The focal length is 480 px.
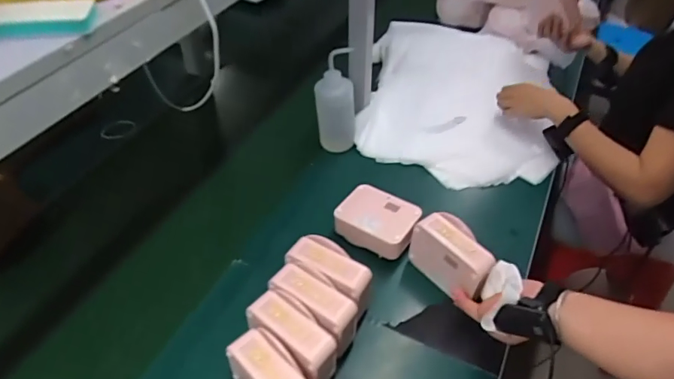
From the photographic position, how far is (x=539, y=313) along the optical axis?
0.533 m

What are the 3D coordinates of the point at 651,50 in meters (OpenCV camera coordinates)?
(0.577, -0.256, 0.871)

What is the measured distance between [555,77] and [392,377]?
842 mm

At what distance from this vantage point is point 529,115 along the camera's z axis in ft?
3.184

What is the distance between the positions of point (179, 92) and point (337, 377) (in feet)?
2.807

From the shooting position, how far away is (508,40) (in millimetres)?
1140

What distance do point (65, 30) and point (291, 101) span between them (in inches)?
33.63

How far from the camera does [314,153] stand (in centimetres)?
141.7

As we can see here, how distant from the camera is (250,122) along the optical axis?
4.235 ft

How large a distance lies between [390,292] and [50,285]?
56.8cm

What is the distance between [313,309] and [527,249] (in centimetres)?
42.2

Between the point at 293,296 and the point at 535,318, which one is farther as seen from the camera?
the point at 293,296

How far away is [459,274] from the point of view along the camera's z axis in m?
0.693

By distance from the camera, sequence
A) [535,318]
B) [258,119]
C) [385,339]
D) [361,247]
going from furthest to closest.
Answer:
[258,119]
[361,247]
[385,339]
[535,318]

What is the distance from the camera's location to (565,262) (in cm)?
118.9

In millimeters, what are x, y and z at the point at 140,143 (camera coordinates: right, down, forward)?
(-545, -128, 1315)

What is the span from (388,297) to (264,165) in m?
0.751

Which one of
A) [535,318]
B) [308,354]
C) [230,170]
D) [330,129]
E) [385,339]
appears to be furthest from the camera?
[230,170]

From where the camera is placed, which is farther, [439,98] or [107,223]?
[439,98]

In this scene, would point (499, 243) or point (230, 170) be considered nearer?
point (499, 243)

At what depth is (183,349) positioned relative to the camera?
665mm

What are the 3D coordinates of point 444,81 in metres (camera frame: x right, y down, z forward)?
(0.260, -0.262, 1.154)

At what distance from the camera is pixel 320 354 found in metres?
0.588
